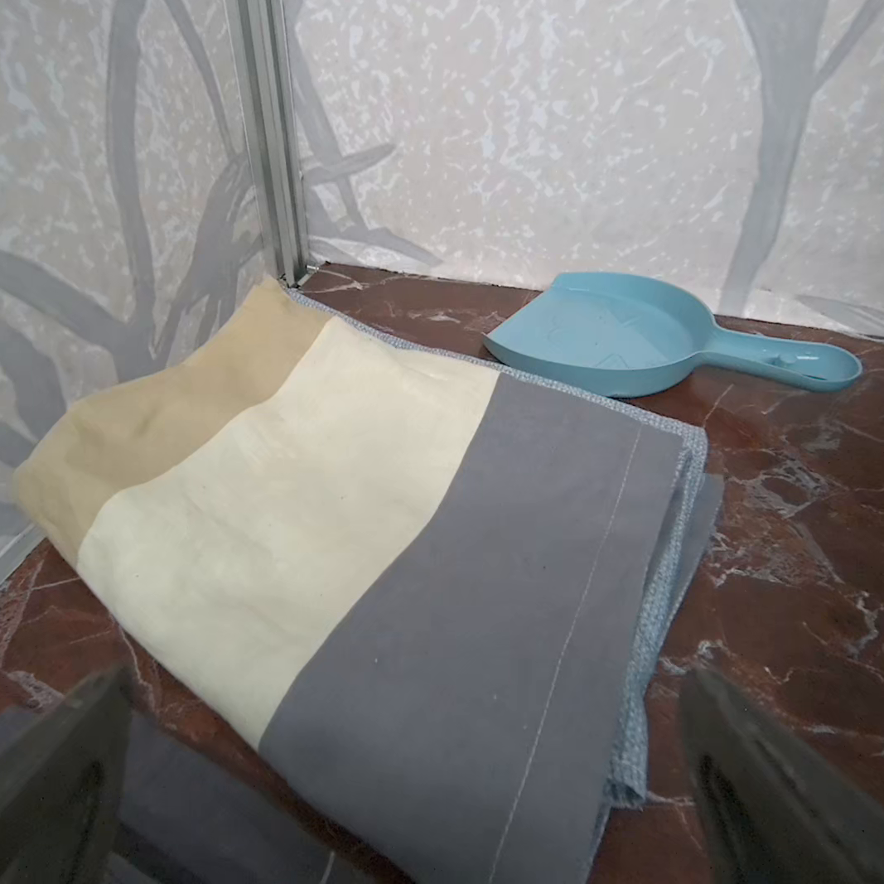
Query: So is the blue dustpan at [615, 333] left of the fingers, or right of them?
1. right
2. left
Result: 1. right
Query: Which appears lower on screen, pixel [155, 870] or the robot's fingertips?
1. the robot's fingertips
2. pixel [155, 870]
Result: 2. pixel [155, 870]
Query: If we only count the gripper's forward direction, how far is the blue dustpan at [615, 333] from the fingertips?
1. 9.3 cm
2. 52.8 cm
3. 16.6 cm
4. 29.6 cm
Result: 4. 29.6 cm
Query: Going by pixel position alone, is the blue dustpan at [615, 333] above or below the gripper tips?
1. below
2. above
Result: 2. above
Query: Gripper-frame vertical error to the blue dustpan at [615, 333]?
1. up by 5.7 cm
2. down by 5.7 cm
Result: 2. down by 5.7 cm
